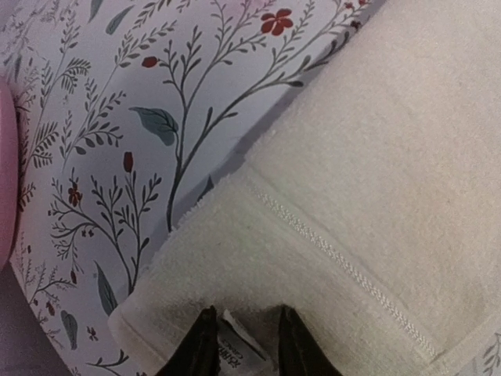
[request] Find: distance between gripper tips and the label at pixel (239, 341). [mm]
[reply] Estimated at 10 millimetres.
